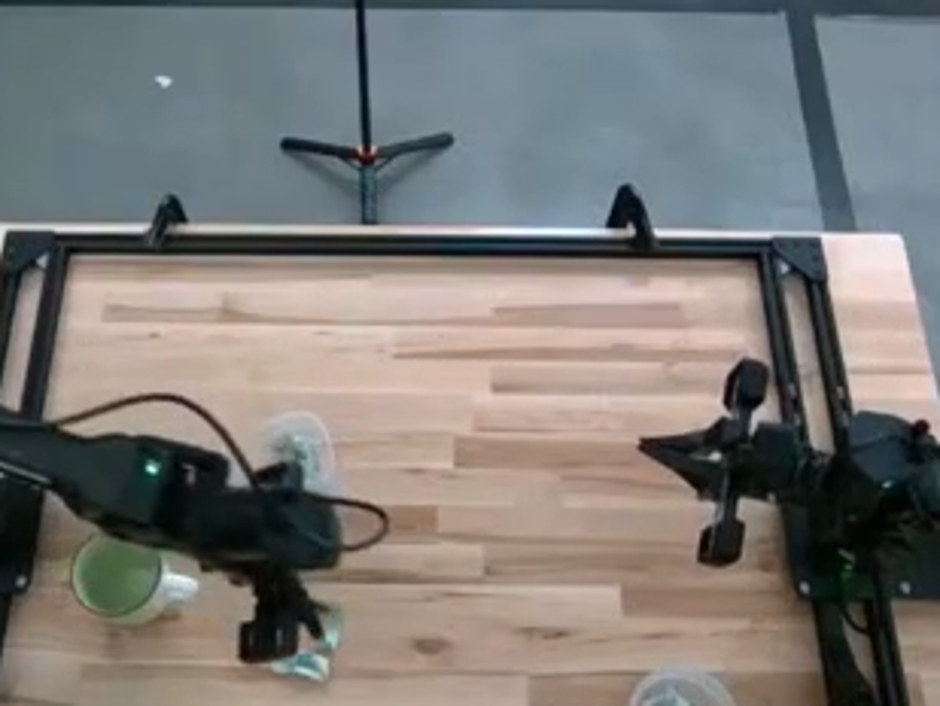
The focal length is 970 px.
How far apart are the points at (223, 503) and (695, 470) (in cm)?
42.8
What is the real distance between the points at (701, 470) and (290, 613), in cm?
38.8
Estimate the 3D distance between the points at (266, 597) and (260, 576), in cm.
2.1
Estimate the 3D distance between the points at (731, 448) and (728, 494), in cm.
4.6
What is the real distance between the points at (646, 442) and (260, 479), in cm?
36.0
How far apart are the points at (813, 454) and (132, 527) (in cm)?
59.1
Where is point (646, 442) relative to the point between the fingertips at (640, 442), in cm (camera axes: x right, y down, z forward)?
0.4, 0.0, -0.6
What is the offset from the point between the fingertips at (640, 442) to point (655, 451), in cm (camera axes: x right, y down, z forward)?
1.1, 0.8, -1.1
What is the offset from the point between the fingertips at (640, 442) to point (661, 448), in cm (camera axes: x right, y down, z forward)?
1.7, 0.5, -1.2
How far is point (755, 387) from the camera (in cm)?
88.0
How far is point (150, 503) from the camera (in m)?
0.722
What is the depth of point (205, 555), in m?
0.788
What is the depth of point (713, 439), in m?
0.877
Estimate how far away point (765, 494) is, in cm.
81.4
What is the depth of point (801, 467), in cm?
86.0
